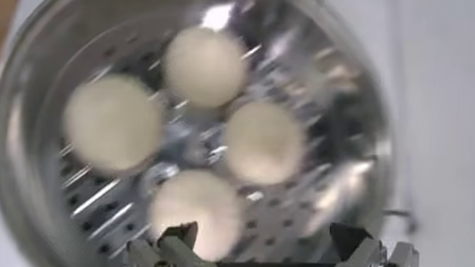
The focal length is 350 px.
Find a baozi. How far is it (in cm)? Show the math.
Location: (206, 67)
Edge pixels: (164, 58), (245, 76)
Size in the image = √((245 − 164)² + (76 − 58)²) = 83 px
Physical size ≈ 7.6 cm
Depth = focal length × physical size / size in the image = 350 × 7.6 / 83 = 32.0 cm
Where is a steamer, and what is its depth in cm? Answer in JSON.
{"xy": [17, 152], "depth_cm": 23.3}
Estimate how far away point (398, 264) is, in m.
0.151
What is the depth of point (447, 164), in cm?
57.6
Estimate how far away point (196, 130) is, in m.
0.328
